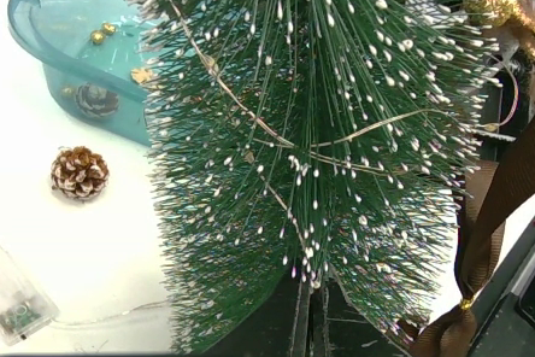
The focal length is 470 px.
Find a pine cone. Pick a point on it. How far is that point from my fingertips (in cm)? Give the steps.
Where the fingertips would meet: pixel (310, 275), depth ≈ 14.9 cm
Pine cone: pixel (80, 170), depth ≈ 37.8 cm
Forward = object depth − fingertip depth = 37.8 − 14.9 = 22.9 cm
Right of the fingertips ≈ -18.4 cm
Down from the fingertips ≈ -5.4 cm
Total distance = √(forward² + right² + down²) = √(22.9² + (-18.4)² + (-5.4)²) = 29.9 cm
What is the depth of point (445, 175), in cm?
13.2
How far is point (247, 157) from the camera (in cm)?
12.5
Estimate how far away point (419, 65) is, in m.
0.11
